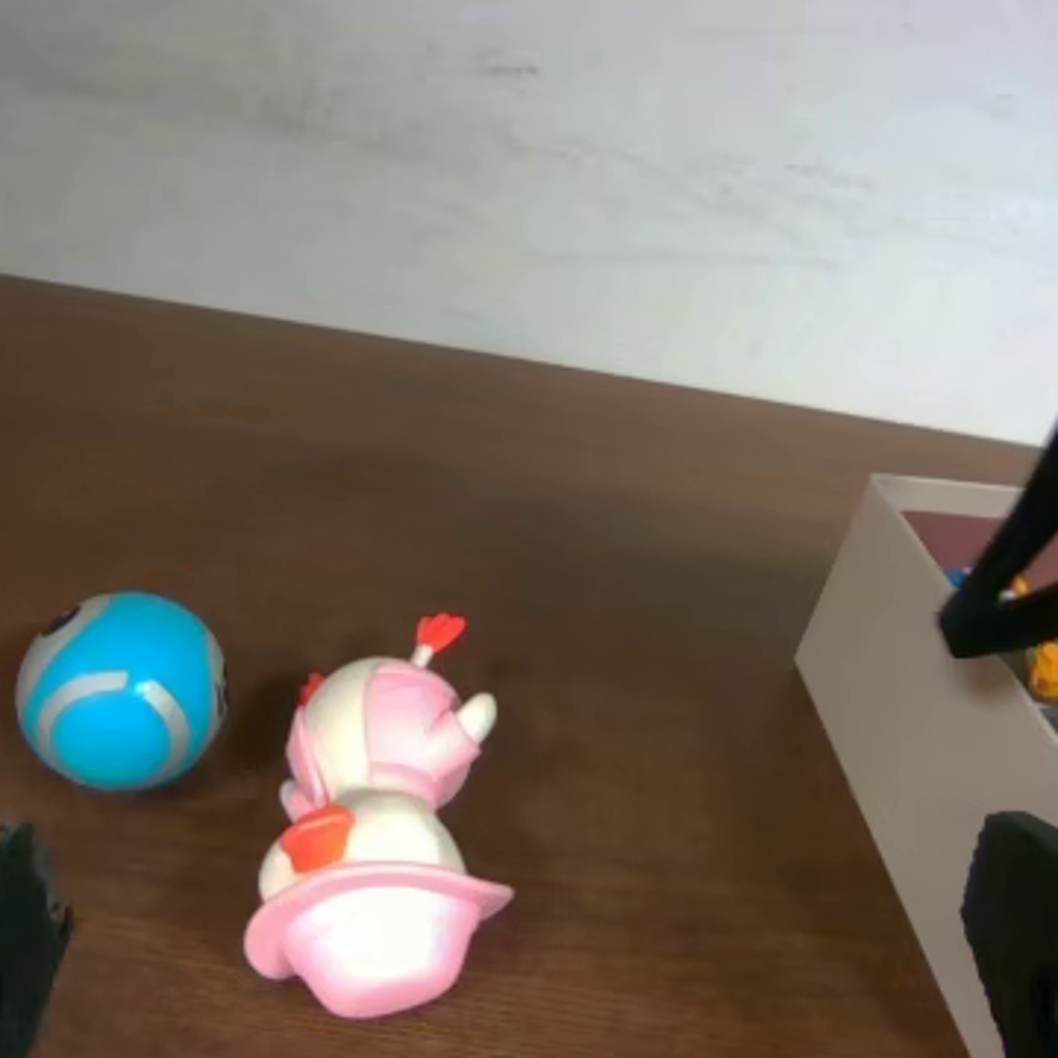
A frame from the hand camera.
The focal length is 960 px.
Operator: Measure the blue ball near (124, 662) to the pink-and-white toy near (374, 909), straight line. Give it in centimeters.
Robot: 10.0 centimeters
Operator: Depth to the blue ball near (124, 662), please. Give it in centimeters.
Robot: 26.6 centimeters
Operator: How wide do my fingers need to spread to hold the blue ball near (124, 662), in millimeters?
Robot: 54 millimeters
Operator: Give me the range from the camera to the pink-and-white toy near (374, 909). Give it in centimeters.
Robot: 22.7 centimeters
